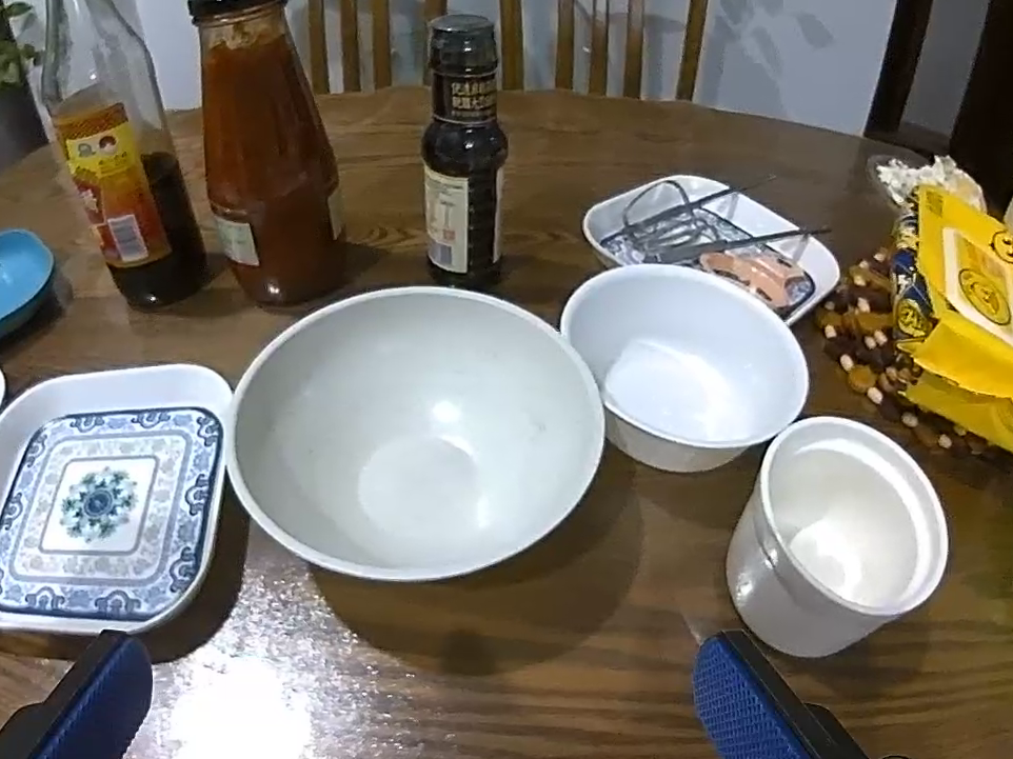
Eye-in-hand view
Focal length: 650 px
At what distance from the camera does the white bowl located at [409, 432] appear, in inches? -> 11.8 inches
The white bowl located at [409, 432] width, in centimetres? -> 14.1 centimetres
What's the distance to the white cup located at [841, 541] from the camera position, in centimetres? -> 24.2 centimetres
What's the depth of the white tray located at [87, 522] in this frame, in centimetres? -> 28.2 centimetres
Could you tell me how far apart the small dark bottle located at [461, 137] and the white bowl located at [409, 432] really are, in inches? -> 5.9 inches
